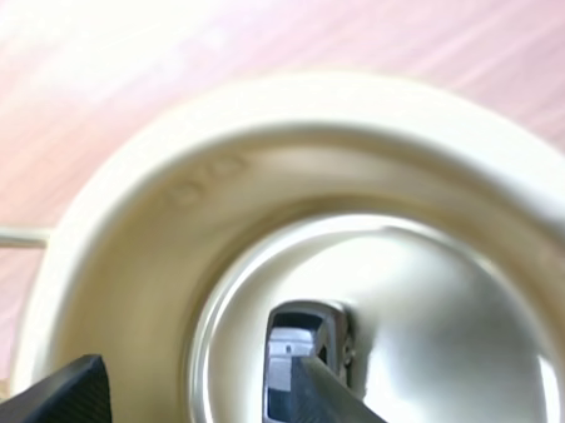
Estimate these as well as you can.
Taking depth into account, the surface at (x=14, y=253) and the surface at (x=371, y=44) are 20 cm apart.
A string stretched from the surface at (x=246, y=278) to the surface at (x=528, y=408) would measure 10 cm.
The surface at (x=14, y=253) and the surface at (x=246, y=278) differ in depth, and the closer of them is the surface at (x=246, y=278).
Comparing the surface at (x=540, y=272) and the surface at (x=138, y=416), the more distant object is the surface at (x=138, y=416).
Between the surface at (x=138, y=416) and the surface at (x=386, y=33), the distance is 16 cm.
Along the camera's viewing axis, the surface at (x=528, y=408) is 14 cm out.
